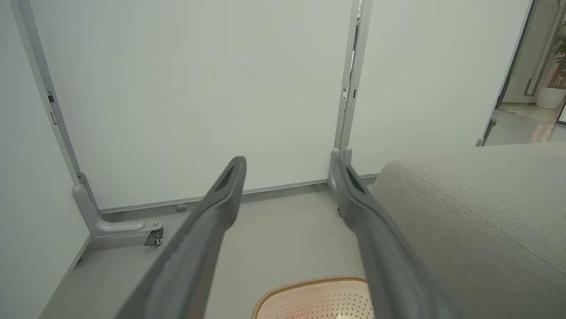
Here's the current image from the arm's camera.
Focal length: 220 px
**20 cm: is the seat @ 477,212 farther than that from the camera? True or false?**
True.

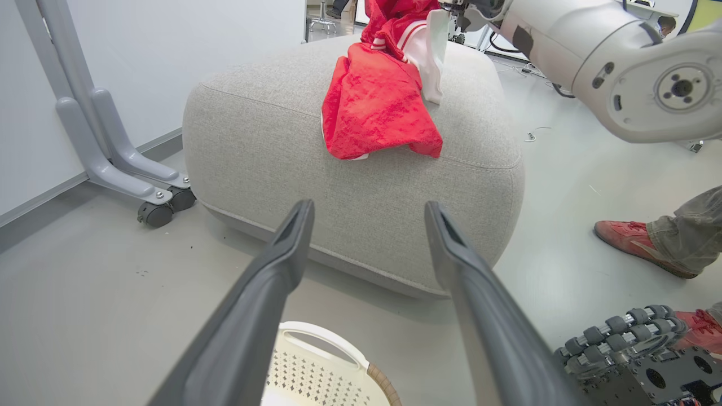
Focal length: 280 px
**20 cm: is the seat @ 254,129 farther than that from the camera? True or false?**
True.

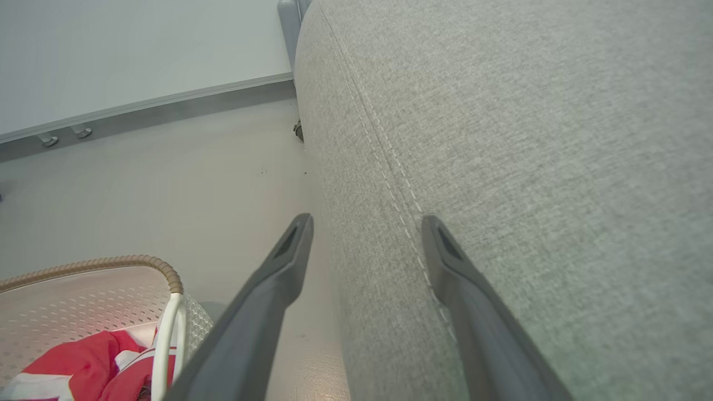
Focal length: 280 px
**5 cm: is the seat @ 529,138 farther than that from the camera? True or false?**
True.

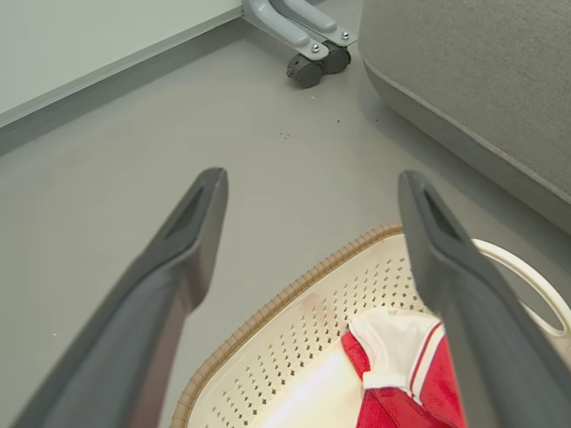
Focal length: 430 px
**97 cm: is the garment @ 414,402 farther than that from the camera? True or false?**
False.

